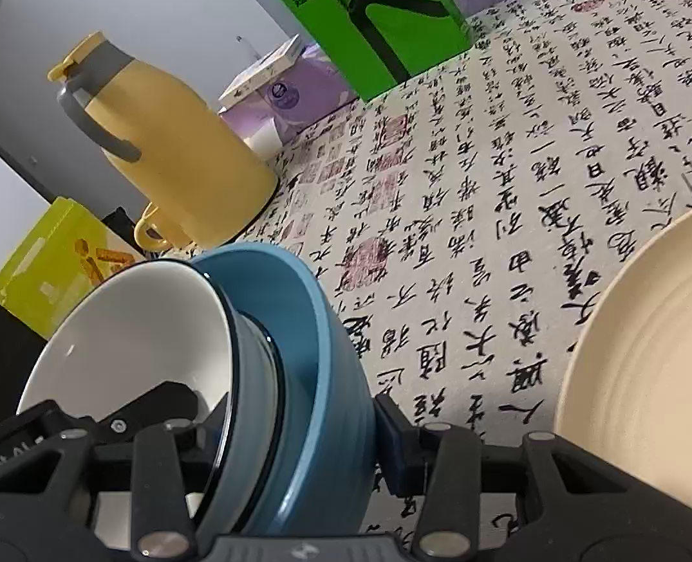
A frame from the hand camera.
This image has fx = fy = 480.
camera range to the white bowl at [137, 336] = 16.3cm
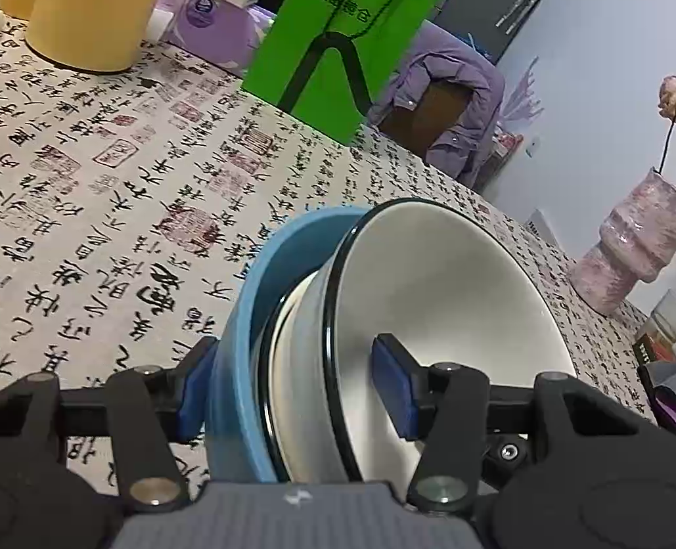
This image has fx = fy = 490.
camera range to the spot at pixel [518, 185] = 201.7cm
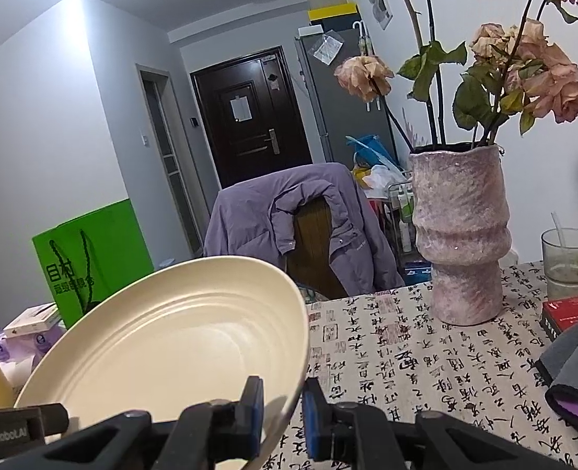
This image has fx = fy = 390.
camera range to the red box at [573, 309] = 40.4cm
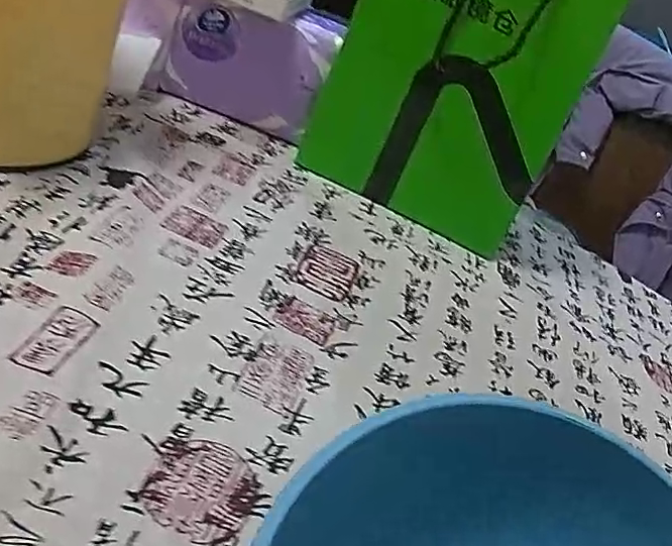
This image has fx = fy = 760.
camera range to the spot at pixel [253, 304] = 41.9cm
